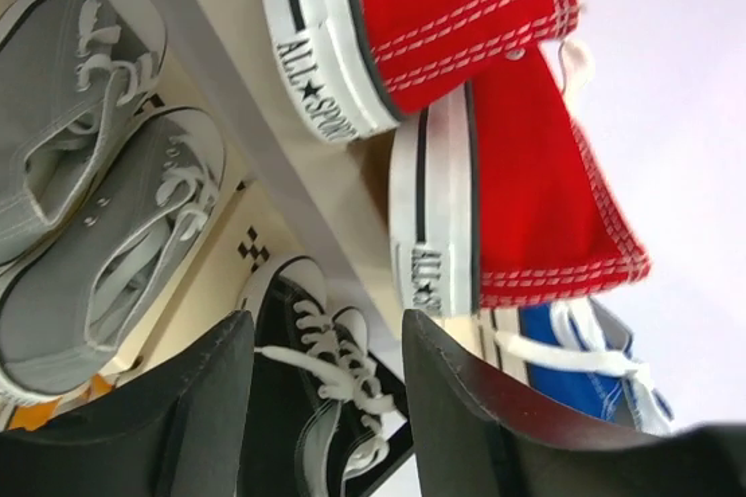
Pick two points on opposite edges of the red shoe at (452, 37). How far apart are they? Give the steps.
True size ≈ 7.4 cm
Edges: (272, 37), (558, 37)
Size in pixels = 558 - 272 = 286 px
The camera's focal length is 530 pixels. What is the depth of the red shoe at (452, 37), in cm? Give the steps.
Distance from the camera = focal length * true size / size in pixels = 530 * 7.4 / 286 = 13.7 cm
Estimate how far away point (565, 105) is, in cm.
17.5
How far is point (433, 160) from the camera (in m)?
0.17
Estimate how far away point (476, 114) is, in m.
0.17
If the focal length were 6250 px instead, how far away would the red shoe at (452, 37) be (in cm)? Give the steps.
Distance from the camera = focal length * true size / size in pixels = 6250 * 7.4 / 286 = 161.7 cm
